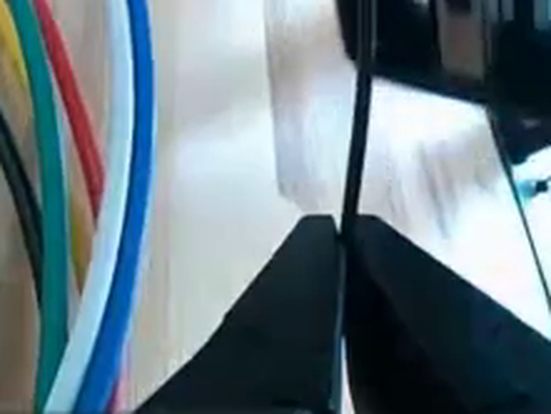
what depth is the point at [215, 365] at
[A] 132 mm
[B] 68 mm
B
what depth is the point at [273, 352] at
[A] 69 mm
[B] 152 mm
A
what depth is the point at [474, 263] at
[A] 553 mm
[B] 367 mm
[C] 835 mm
B
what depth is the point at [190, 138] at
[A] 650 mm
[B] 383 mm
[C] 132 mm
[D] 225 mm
D
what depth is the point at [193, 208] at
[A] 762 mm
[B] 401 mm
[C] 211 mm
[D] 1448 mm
C
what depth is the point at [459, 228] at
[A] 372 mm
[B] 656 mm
A
